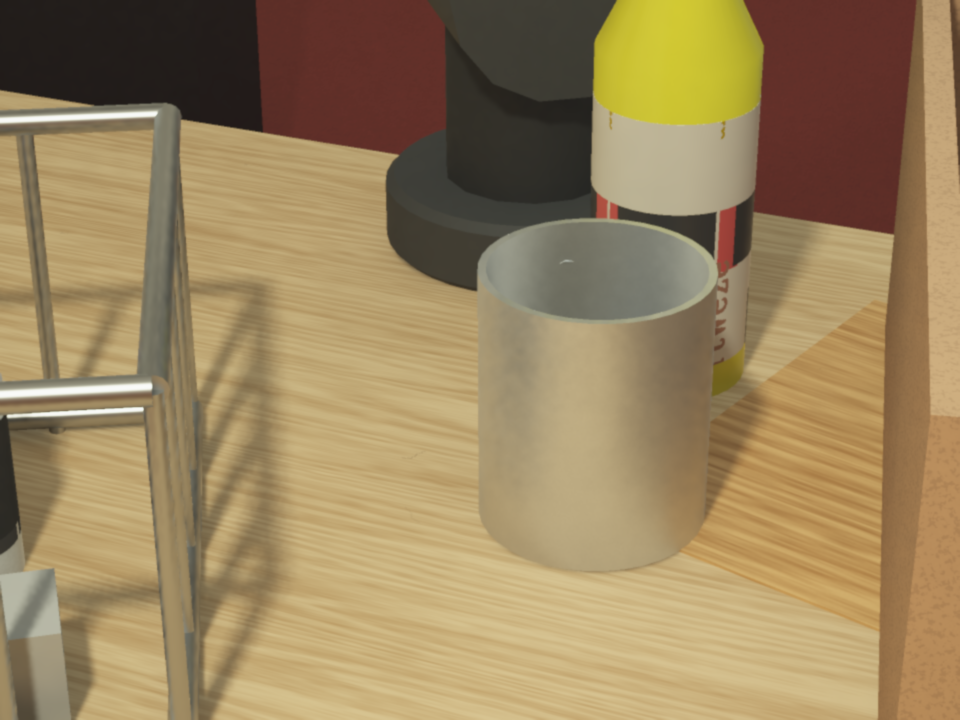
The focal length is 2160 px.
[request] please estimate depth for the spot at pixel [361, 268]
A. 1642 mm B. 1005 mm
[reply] B
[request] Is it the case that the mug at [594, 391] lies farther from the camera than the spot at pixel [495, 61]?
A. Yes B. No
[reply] B
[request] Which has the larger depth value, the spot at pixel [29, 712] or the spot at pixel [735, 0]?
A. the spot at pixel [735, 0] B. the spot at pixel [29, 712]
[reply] A
